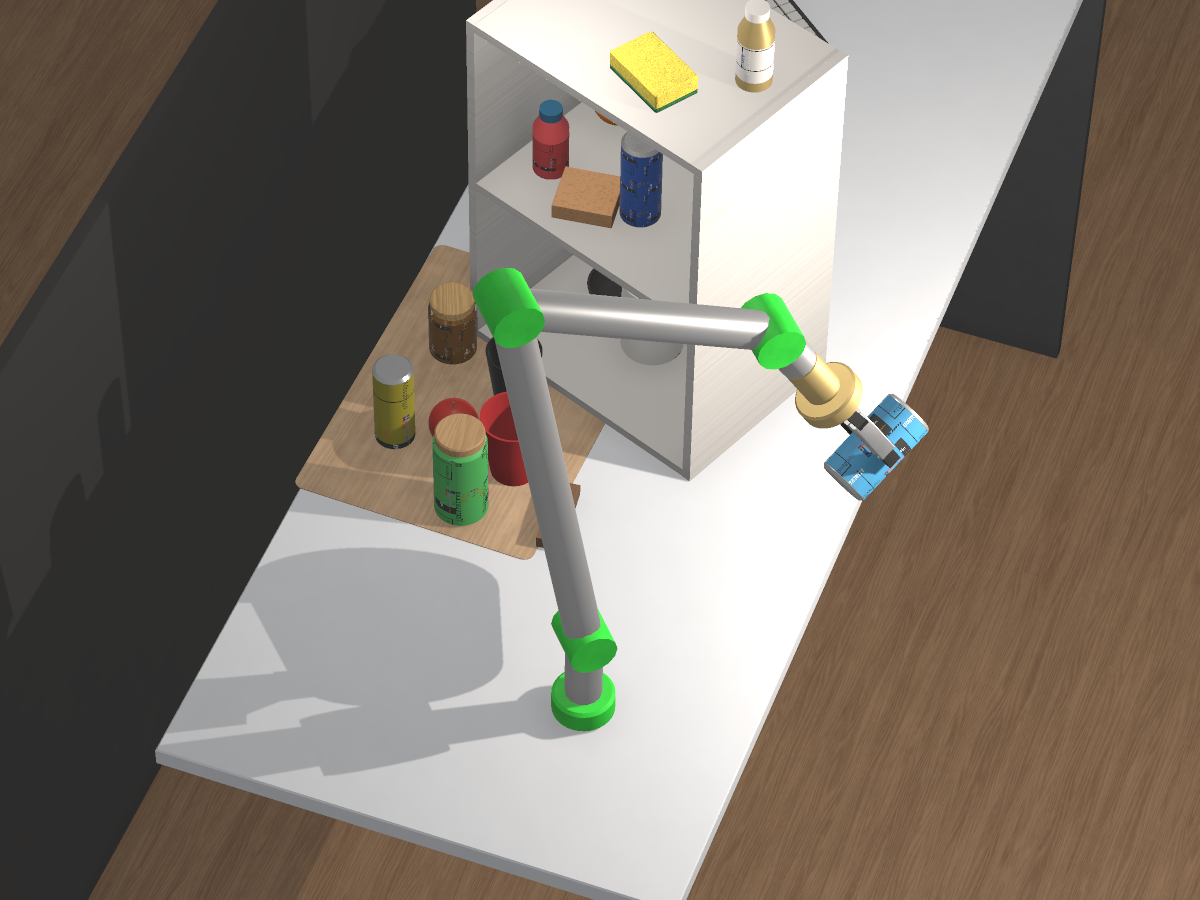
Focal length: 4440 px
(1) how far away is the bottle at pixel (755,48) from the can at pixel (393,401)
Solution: around 0.71 m
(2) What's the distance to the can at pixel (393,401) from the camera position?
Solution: around 5.72 m
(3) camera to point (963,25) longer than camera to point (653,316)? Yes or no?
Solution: yes
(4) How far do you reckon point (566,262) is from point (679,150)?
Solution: around 0.67 m
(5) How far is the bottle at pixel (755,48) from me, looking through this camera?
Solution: around 5.37 m
